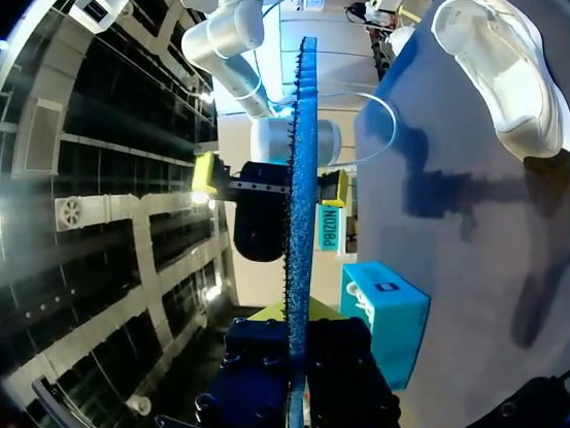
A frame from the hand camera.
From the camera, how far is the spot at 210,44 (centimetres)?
34.6 centimetres
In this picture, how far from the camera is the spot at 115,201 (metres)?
3.936 metres
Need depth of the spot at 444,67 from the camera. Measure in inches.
10.5 inches
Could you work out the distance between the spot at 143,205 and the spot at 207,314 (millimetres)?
4816 millimetres
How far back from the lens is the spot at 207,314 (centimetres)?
738.2 centimetres
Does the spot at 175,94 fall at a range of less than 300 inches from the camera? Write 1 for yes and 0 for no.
1
